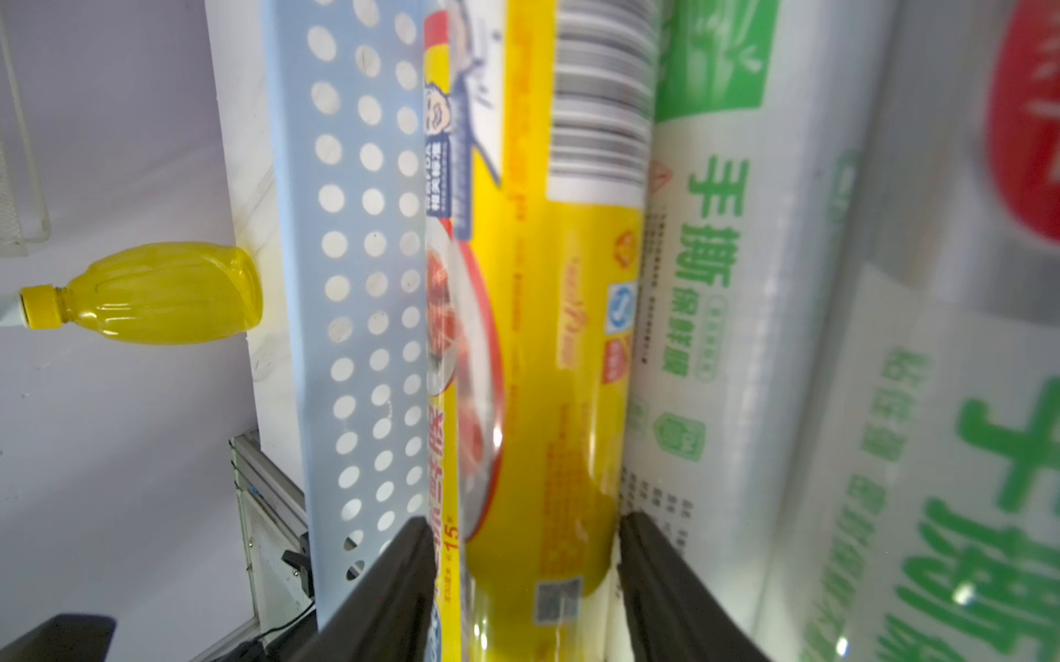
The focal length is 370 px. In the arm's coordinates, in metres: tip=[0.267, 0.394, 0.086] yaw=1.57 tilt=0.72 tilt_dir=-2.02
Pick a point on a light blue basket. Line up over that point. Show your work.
Light blue basket: at (355, 229)
Going straight down, the gripper lands at: (525, 536)
Gap right in the image ≈ -0.090 m
Gap up in the image ≈ 0.074 m
Image right, in the arm's axes = (cos(yaw), sin(yaw)) = (cos(1.57), sin(1.57)) = (0.001, 1.000)
Image up, in the arm's axes = (-sin(yaw), cos(yaw)) = (-1.000, 0.001)
Move = gap right * image right + gap up * image up = -0.090 * (0.001, 1.000) + 0.074 * (-1.000, 0.001) = (-0.074, -0.090) m
Target = tip + move = (0.267, 0.394) + (-0.074, -0.090) = (0.193, 0.304) m
Length of the move = sqrt((-0.074)^2 + (-0.090)^2) = 0.117 m
Lined up to begin with (within 0.02 m)? 0.117 >= 0.02, so no
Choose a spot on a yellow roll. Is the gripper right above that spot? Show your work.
Yellow roll: at (562, 373)
Going straight down, the gripper lands at: (525, 536)
Gap right in the image ≈ 0.013 m
Gap up in the image ≈ 0.044 m
Image right, in the arm's axes = (cos(yaw), sin(yaw)) = (cos(1.57), sin(1.57)) = (0.001, 1.000)
Image up, in the arm's axes = (-sin(yaw), cos(yaw)) = (-1.000, 0.001)
Move = gap right * image right + gap up * image up = 0.013 * (0.001, 1.000) + 0.044 * (-1.000, 0.001) = (-0.044, 0.013) m
Target = tip + move = (0.267, 0.394) + (-0.044, 0.013) = (0.223, 0.407) m
Length of the move = sqrt((-0.044)^2 + 0.013^2) = 0.046 m
Lined up (within 0.02 m)? 0.046 >= 0.02, so no
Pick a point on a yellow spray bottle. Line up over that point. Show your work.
Yellow spray bottle: at (160, 293)
Going straight down, the gripper lands at: (525, 536)
Gap right in the image ≈ -0.383 m
Gap up in the image ≈ 0.034 m
Image right, in the arm's axes = (cos(yaw), sin(yaw)) = (cos(1.57), sin(1.57)) = (0.001, 1.000)
Image up, in the arm's axes = (-sin(yaw), cos(yaw)) = (-1.000, 0.001)
Move = gap right * image right + gap up * image up = -0.383 * (0.001, 1.000) + 0.034 * (-1.000, 0.001) = (-0.034, -0.383) m
Target = tip + move = (0.267, 0.394) + (-0.034, -0.383) = (0.233, 0.011) m
Length of the move = sqrt((-0.034)^2 + (-0.383)^2) = 0.385 m
Lined up to begin with (within 0.02 m)? 0.385 >= 0.02, so no
